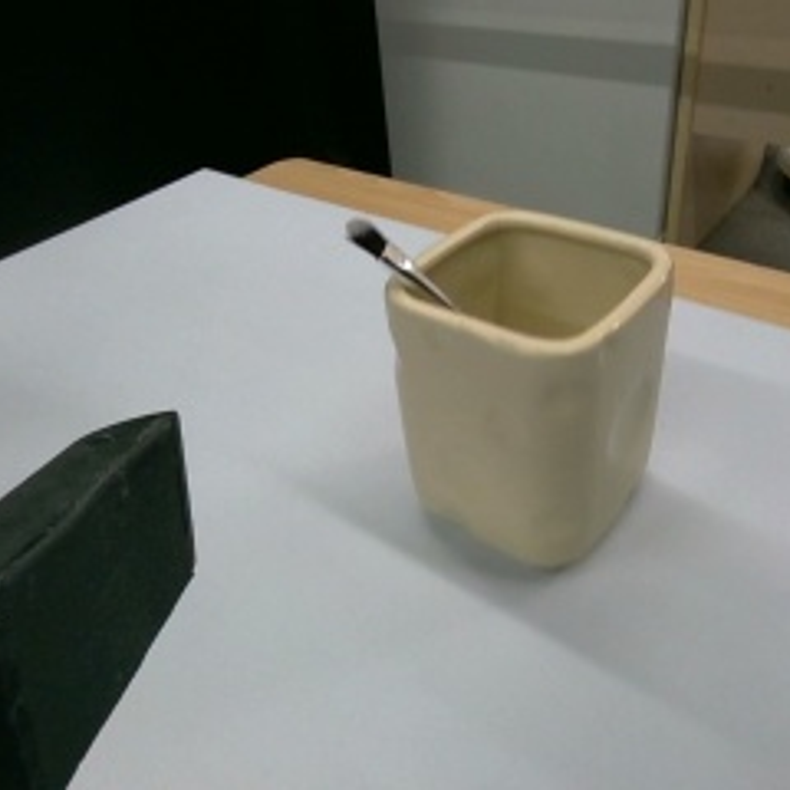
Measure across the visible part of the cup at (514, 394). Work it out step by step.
True size ≈ 12.8 cm
Edge pixels: (494, 550), (538, 217)
Size in the image = √((538 - 494)² + (550 - 217)²) = 336 px
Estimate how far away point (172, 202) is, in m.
0.59
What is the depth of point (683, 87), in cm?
137.3
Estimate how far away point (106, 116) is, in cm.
129.7
